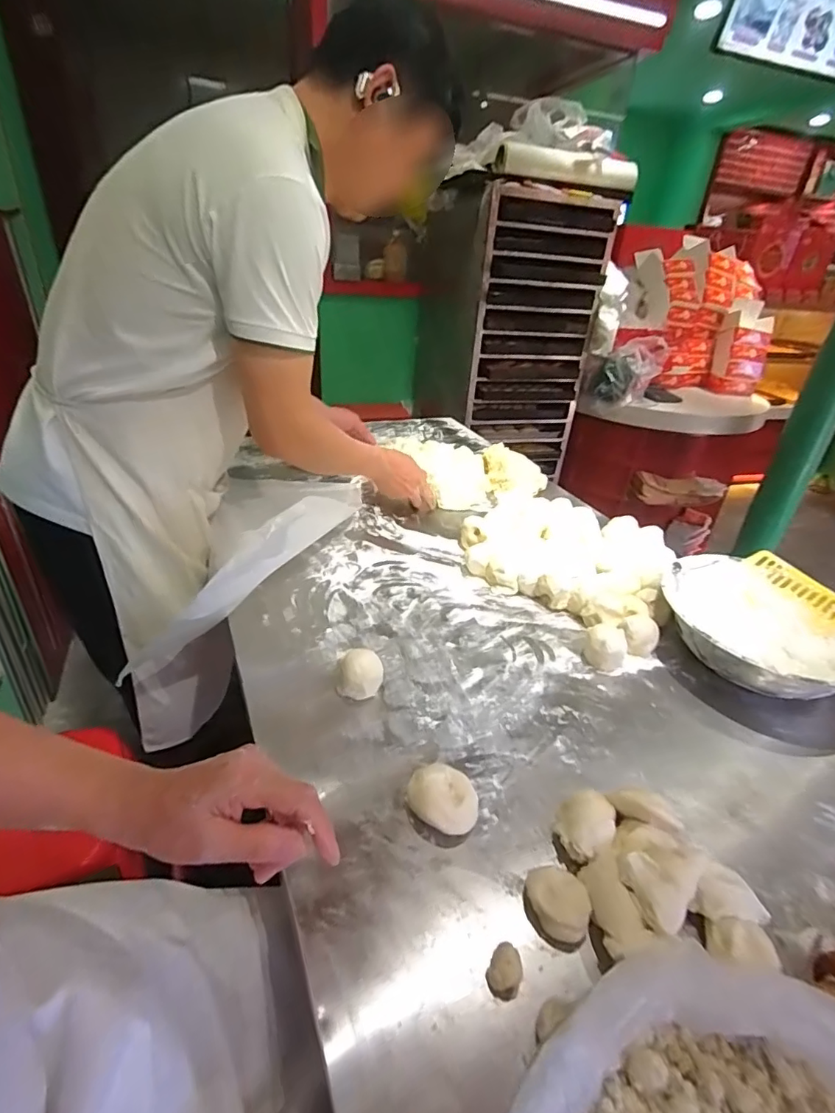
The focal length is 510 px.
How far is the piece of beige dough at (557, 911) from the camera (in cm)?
43.4
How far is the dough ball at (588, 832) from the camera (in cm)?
48.7
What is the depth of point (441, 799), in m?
0.484
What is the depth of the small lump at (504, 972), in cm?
39.2
